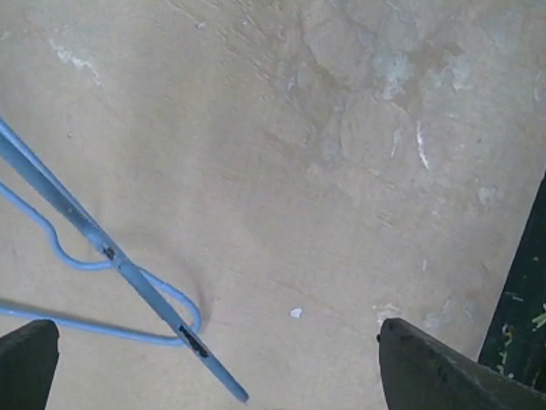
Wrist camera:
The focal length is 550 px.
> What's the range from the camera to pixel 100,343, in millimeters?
268 mm
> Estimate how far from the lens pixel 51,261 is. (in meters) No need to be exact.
0.26 m
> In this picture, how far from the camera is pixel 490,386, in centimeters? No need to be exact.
9 cm
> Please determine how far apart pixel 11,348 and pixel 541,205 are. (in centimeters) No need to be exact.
25 cm
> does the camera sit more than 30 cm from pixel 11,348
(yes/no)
no
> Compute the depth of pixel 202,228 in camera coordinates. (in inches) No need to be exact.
10 in
